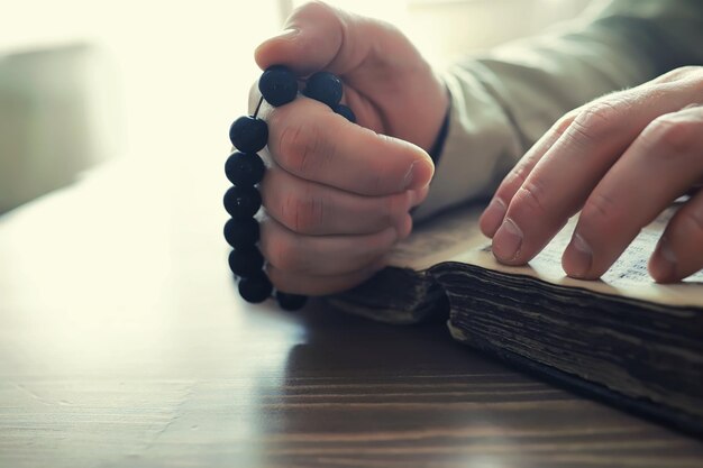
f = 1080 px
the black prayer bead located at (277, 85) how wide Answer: Roughly 15 mm
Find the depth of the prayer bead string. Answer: Roughly 417 mm
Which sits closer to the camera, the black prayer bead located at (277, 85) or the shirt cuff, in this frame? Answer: The black prayer bead
